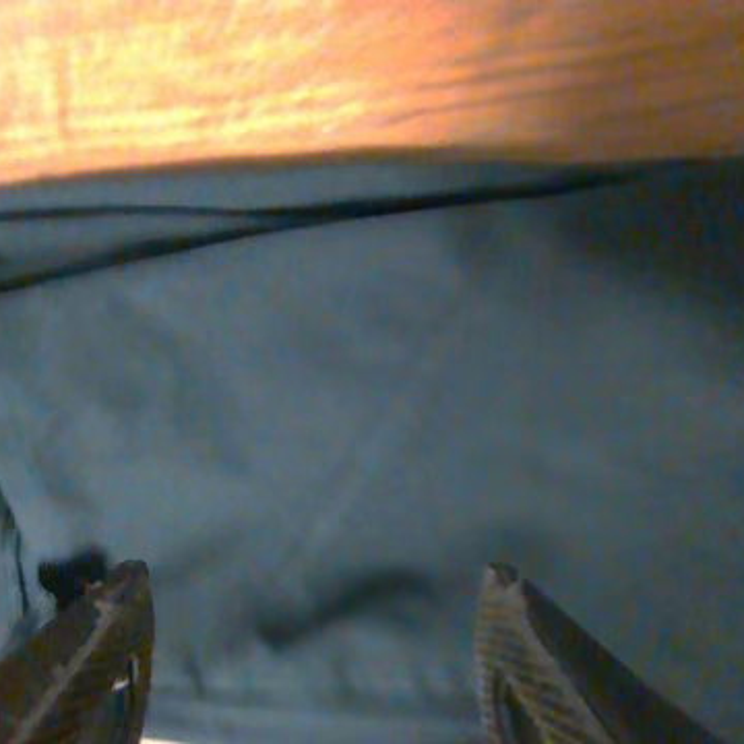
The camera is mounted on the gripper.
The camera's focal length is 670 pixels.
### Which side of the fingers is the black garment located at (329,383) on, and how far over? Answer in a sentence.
Taken left-right from the claw, the black garment located at (329,383) is located 0.3 centimeters to the right.

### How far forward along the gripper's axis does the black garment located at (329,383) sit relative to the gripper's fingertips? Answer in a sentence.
The approach-axis offset between the TCP and the black garment located at (329,383) is 10.0 centimeters.

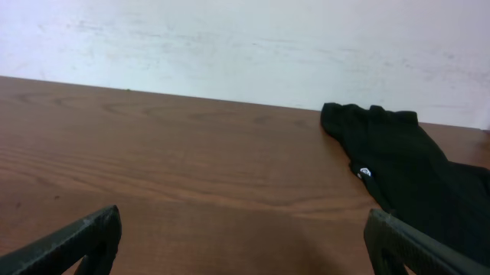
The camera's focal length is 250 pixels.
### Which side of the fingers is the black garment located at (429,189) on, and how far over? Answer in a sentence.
Taken left-right from the claw, the black garment located at (429,189) is located 26.9 centimeters to the right.

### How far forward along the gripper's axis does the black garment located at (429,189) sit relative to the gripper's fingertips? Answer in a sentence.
The approach-axis offset between the TCP and the black garment located at (429,189) is 22.1 centimeters.

